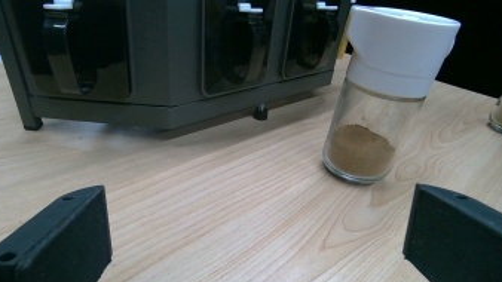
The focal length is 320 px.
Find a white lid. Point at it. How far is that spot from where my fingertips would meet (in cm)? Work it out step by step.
Where the fingertips would meet: pixel (248, 200), depth ≈ 11.4 cm
White lid: pixel (401, 40), depth ≈ 22.3 cm
Ahead = object depth − fingertip depth = 22.3 − 11.4 = 10.9 cm
Right of the fingertips ≈ 11.6 cm
Down from the fingertips ≈ -10.4 cm
Distance = √(ahead² + right² + down²) = √(10.9² + 11.6² + (-10.4)²) = 19.0 cm
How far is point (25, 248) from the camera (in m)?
0.06
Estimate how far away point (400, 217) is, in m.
0.26
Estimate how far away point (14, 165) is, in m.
0.27
